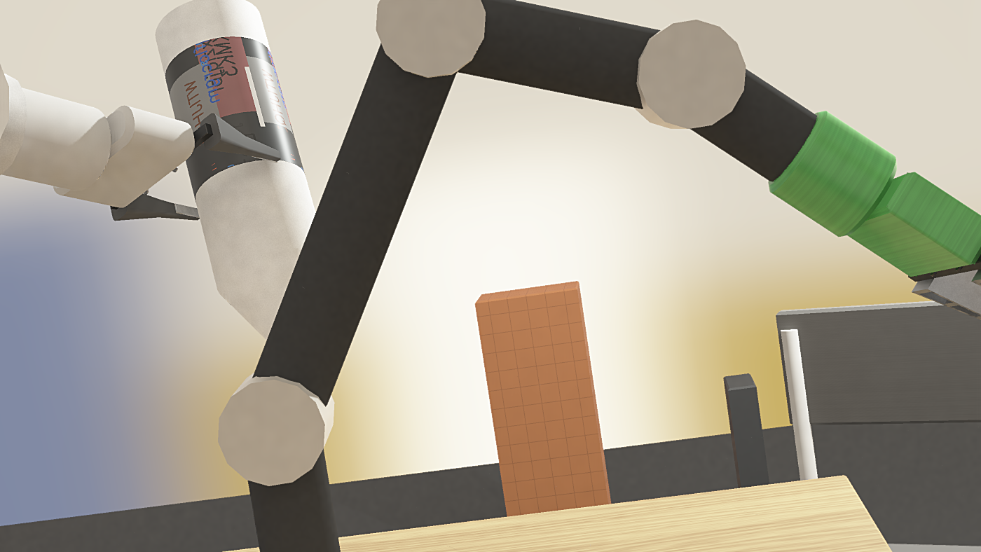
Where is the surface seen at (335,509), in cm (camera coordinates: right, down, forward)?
(-52.8, 79.9, 504.2)

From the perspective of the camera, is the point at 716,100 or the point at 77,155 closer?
the point at 716,100

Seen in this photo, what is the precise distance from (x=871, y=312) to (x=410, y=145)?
66.29 inches

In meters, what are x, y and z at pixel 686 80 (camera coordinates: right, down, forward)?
(0.100, -0.099, 0.752)

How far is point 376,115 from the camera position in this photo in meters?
0.75

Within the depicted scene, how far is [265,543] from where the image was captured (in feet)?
2.55

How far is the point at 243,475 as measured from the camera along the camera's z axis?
756 mm

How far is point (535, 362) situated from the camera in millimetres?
3896

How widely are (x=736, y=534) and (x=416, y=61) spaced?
1.422 ft

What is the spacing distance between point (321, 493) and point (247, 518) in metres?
4.46

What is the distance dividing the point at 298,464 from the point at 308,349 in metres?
0.06

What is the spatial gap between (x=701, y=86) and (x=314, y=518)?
11.83 inches

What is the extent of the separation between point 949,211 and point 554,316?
3136mm

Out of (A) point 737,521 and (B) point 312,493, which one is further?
(A) point 737,521

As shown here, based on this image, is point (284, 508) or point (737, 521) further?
point (737, 521)

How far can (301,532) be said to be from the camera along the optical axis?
769 millimetres

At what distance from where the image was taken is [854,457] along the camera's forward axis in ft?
15.41

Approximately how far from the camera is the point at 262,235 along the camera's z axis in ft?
3.61

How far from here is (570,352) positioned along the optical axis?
3885 mm

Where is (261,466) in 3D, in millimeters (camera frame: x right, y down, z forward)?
(-117, 97, 756)

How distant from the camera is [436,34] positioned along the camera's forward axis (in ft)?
2.42
